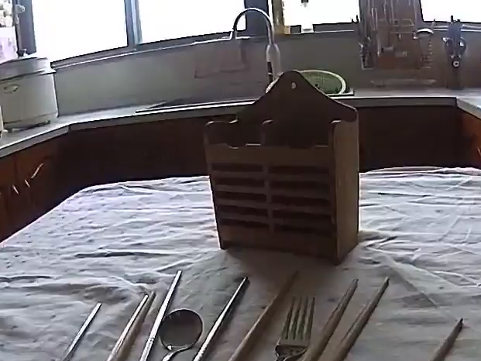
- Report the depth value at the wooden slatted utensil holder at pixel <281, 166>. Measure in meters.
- That's 0.465 meters.
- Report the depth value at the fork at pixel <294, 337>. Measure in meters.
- That's 0.352 meters.
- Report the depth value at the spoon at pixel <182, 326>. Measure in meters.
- That's 0.354 meters.
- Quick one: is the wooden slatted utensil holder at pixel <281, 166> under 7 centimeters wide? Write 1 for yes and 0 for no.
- 0
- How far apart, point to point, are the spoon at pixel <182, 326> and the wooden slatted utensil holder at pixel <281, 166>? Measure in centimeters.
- Looks like 19.2 centimeters.
